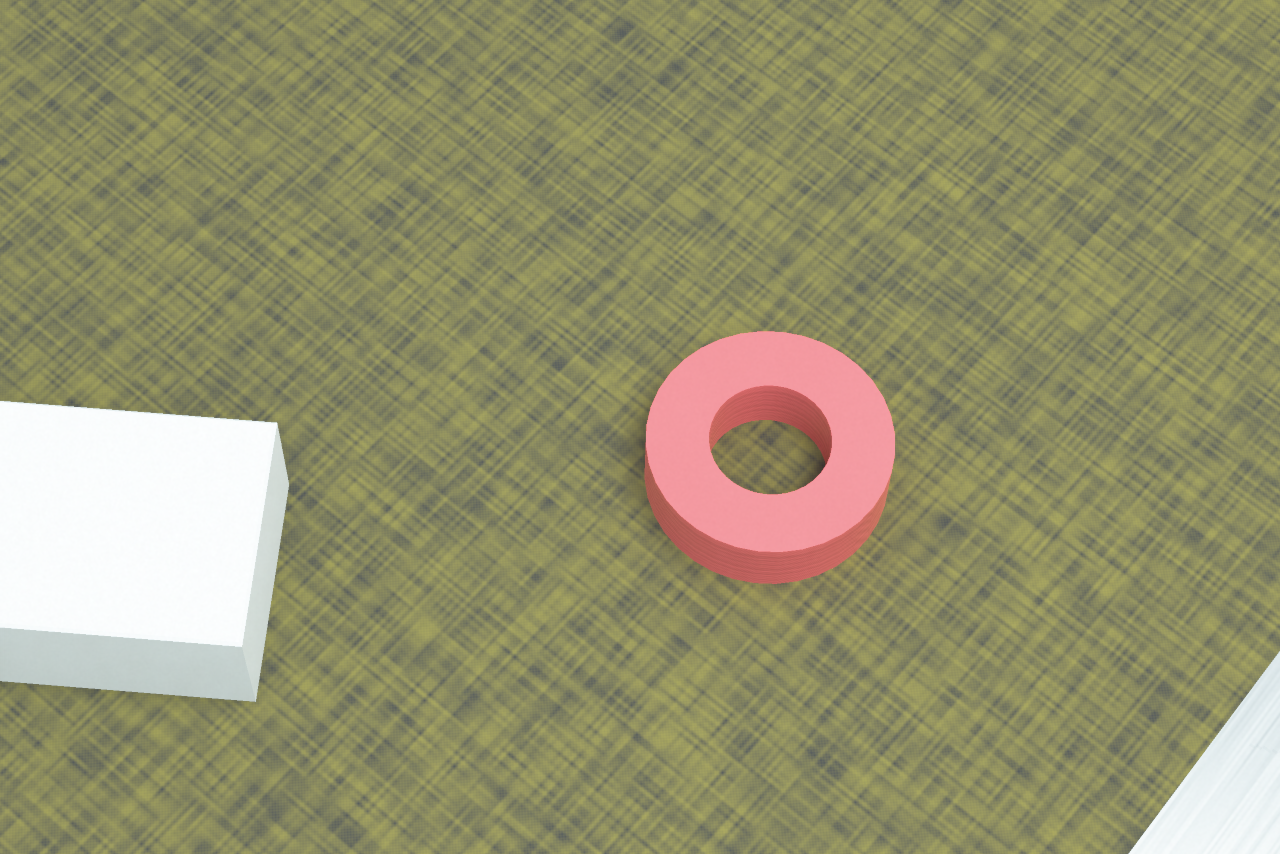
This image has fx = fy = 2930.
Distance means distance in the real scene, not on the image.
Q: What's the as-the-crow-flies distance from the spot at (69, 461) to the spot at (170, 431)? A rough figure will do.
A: Around 26 millimeters.
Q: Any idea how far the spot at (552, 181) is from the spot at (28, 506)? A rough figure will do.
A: It comes to 179 millimeters.
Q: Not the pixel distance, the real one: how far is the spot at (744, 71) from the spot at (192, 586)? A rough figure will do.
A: It's about 231 millimeters.
